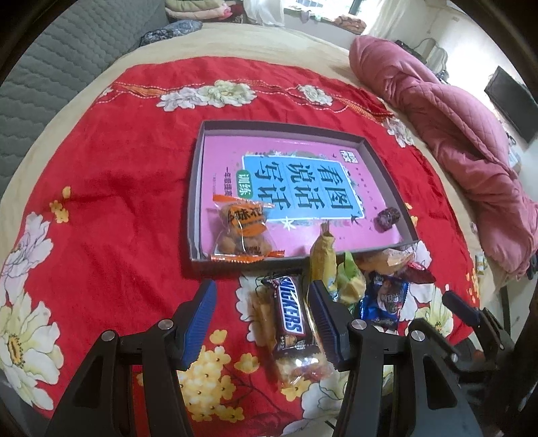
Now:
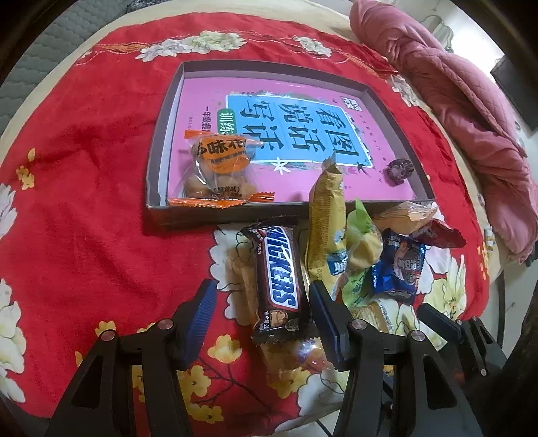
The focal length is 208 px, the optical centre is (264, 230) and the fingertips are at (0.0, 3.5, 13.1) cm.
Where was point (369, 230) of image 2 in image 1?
[356, 274]
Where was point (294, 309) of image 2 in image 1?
[301, 334]
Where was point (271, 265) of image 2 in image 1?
[283, 305]
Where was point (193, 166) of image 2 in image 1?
[225, 230]
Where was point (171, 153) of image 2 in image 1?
[201, 211]
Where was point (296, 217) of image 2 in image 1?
[300, 268]
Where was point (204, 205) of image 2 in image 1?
[235, 261]
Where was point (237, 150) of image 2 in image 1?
[257, 217]
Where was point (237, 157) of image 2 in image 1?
[257, 223]
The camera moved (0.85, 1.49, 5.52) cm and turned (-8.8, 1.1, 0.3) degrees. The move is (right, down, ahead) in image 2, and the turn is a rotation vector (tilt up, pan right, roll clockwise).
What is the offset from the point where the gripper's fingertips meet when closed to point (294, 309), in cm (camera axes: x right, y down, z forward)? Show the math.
Same point in image 1: (301, 334)
Lens distortion: too large to triangulate
Depth ≈ 11.2 cm
Right of the camera ≈ 1.7 cm
Down from the camera ≈ 4.5 cm
Offset = (right, down, depth) - fingertips = (1.7, 4.5, 11.2) - (0.0, 3.5, 13.1) = (1.7, 1.0, -1.9) cm
Would closing now pinch that exact spot? yes
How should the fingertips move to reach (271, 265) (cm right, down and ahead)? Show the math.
Same point in image 1: (283, 305)
Lens distortion: small
Without the rotation = (283, 305) rotated by (8.8, -1.1, -0.3) degrees = (279, 270)
Parallax in x = 279 - 271 = 8 px, too small to triangulate
Depth ≈ 12.0 cm
Right of the camera = (x - centre x) × depth / focal length = (271 - 264) × 12.0 / 208 = 0.4 cm
Down from the camera = (y - centre y) × depth / focal length = (265 - 230) × 12.0 / 208 = 2.0 cm
Offset = (right, down, depth) - fingertips = (0.4, 2.0, 12.0) - (0.0, 3.5, 13.1) = (0.4, -1.5, -1.1) cm
Would closing now pinch that exact spot? maybe
